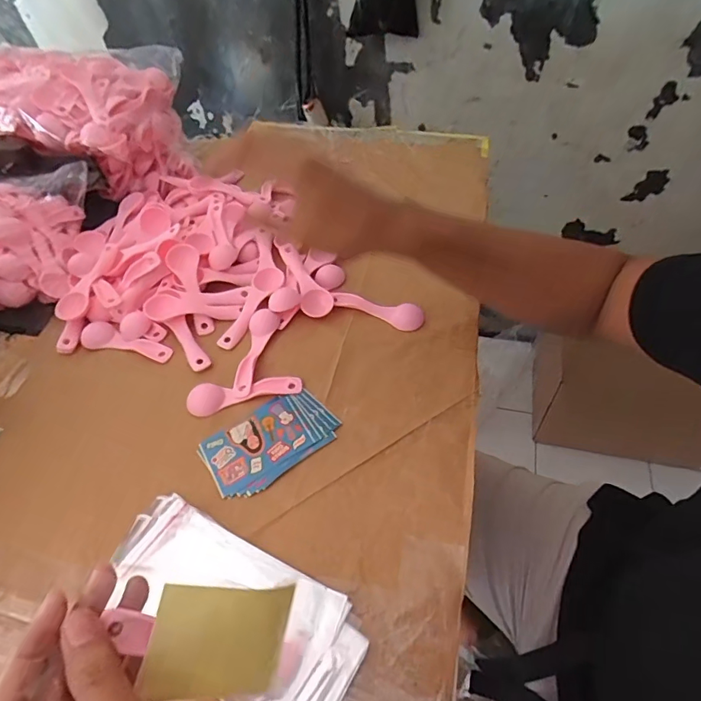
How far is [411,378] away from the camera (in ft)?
1.532

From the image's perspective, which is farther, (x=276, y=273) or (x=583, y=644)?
(x=276, y=273)

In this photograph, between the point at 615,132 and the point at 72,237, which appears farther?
the point at 615,132

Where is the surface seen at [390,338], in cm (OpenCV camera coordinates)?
(4.3, -1.3, 49.6)

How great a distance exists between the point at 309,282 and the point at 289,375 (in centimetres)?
12.0

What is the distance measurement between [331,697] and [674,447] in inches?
47.22

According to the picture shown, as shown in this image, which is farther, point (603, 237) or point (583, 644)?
point (603, 237)

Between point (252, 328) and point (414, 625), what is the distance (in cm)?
32.5

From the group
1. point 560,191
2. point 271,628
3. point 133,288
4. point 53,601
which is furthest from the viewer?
point 560,191

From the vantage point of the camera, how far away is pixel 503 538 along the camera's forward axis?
0.561 meters

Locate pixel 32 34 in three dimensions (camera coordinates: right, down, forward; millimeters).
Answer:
(-819, -813, 1177)

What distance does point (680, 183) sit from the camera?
1126 mm

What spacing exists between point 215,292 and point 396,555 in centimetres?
35.1

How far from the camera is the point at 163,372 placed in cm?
48.2

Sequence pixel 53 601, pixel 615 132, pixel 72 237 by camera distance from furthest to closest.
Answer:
1. pixel 615 132
2. pixel 72 237
3. pixel 53 601

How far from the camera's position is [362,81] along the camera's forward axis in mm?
1083

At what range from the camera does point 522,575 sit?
543 mm

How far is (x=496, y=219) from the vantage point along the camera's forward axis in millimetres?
1307

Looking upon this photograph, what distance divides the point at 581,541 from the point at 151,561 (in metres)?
0.445

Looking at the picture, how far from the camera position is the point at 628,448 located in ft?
4.059

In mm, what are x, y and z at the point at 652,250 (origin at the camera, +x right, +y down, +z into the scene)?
(841, -279, 1273)

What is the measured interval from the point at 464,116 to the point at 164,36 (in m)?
0.737

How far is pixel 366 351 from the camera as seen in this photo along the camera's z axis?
486 millimetres
